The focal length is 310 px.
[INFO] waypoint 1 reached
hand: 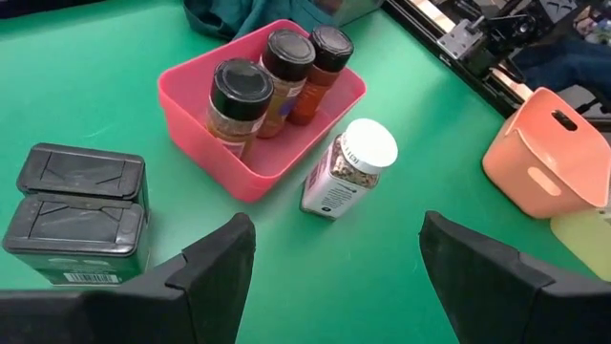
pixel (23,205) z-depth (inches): 6
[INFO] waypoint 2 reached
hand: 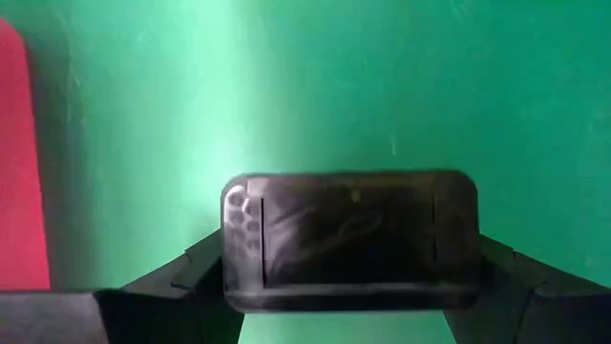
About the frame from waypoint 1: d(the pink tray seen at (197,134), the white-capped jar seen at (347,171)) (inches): 5
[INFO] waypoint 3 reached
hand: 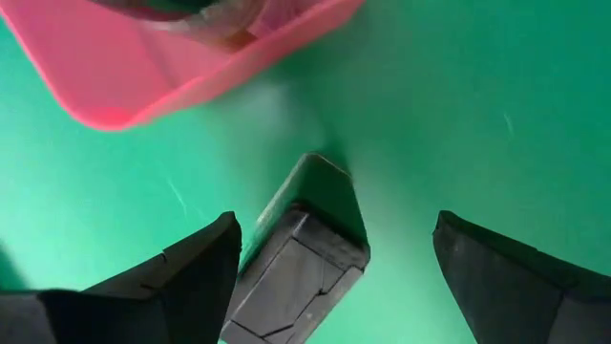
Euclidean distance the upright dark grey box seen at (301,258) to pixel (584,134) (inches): 6
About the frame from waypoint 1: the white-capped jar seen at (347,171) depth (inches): 10
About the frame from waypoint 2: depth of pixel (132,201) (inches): 6
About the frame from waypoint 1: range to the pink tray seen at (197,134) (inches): 10
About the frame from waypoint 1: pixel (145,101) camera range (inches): 12
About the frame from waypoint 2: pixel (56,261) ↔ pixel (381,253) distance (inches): 6
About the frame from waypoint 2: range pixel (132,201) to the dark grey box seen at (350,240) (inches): 5
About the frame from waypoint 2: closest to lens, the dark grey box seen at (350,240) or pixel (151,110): dark grey box seen at (350,240)
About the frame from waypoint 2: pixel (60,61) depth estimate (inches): 6
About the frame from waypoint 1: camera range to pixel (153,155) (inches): 11
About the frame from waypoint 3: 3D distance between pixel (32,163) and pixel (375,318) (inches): 9
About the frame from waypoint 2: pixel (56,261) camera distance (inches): 6
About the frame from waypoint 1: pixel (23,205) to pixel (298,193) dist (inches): 8
